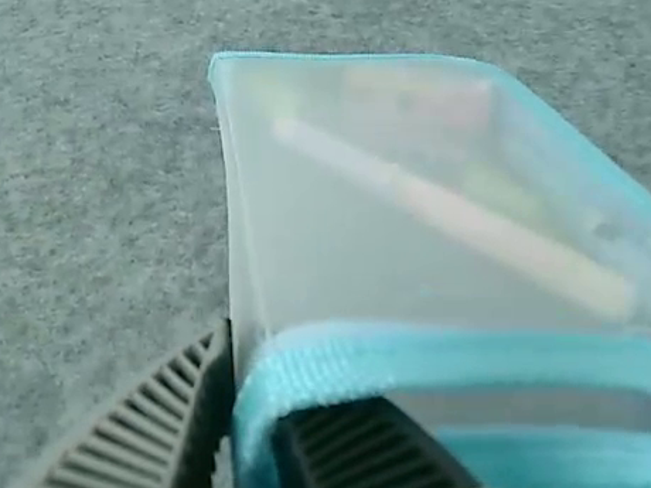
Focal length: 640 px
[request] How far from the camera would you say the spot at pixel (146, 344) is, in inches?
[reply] Approximately 8.8 in.
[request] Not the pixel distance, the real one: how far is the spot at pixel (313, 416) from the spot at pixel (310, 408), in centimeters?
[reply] About 0.2 cm apart.
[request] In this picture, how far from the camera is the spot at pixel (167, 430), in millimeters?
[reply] Close to 95 mm.
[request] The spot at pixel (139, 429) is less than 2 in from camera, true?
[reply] no
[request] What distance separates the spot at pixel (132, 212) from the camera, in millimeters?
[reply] That's 262 mm.
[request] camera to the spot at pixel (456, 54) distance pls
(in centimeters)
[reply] About 30.9 cm.
